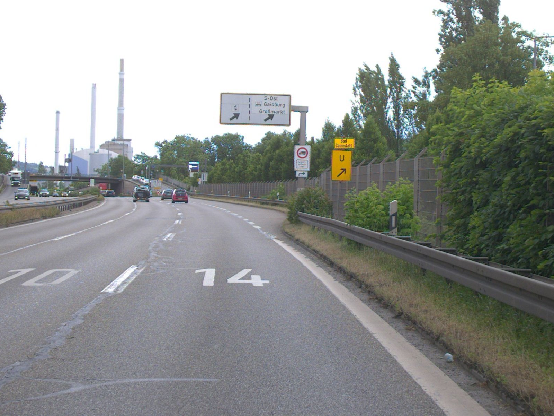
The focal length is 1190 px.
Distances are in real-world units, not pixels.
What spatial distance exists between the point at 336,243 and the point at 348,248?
2574 mm

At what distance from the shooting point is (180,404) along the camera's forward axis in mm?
8432

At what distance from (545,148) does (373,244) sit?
35.2ft

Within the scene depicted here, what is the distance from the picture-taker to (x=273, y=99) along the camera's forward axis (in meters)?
74.9

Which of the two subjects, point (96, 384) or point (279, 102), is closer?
point (96, 384)

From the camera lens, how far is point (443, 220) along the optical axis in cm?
2137

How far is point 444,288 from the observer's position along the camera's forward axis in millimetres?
14616

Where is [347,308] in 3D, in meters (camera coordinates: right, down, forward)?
(0.89, 1.26, 15.05)

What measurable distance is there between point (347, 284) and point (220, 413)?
1063 cm

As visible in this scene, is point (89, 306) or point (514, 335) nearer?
point (514, 335)

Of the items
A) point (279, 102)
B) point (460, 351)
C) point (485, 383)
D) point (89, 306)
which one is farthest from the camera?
point (279, 102)

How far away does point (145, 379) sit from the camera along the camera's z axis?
9464mm

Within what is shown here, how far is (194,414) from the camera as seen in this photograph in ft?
26.6

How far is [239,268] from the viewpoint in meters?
22.0

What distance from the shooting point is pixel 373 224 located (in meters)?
23.8

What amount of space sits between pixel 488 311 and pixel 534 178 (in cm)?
195

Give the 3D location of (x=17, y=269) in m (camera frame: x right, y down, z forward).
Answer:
(-4.72, 1.10, 21.47)

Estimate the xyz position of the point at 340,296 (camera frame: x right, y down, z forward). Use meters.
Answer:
(0.89, 1.23, 16.61)

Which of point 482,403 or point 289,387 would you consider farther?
point 289,387

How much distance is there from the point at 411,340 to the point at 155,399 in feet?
13.6

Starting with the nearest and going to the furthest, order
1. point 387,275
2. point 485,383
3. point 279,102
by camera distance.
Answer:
1. point 485,383
2. point 387,275
3. point 279,102

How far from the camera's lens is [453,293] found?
14279 millimetres

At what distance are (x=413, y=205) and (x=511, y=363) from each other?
1428 cm
